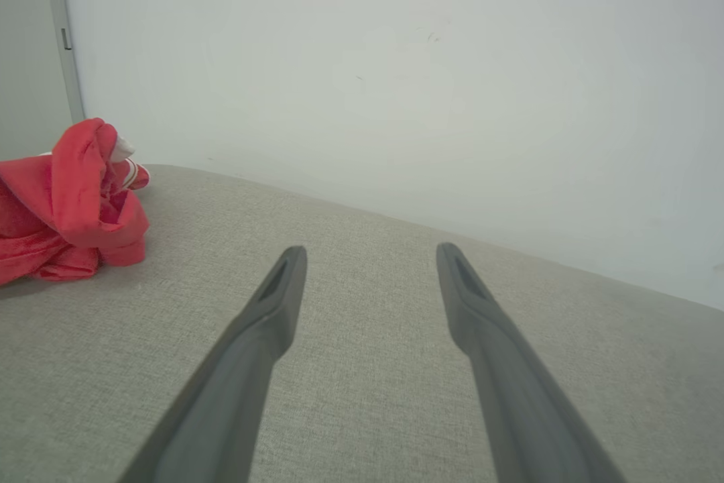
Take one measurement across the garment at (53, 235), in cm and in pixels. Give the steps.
Actual size ≈ 9.6 cm
Opposite edges: (43, 155), (59, 281)
Size in the image = √((59 - 43)² + (281 - 155)²) = 127 px
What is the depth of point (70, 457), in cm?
16.5
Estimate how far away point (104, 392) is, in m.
0.195
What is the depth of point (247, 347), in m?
0.070
